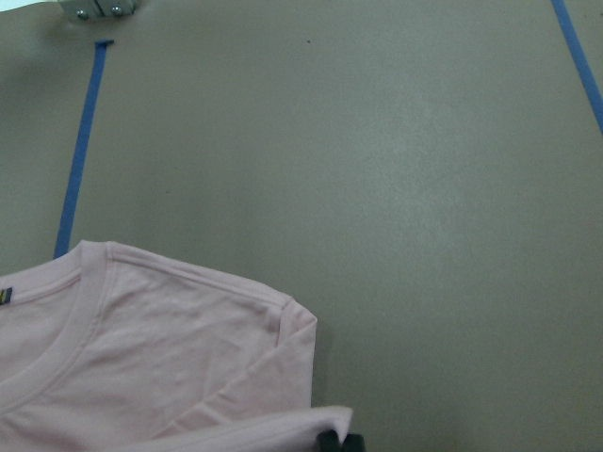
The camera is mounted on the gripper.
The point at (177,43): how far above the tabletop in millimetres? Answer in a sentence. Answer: Measured up from the tabletop, the point at (177,43) is at 0 millimeters.
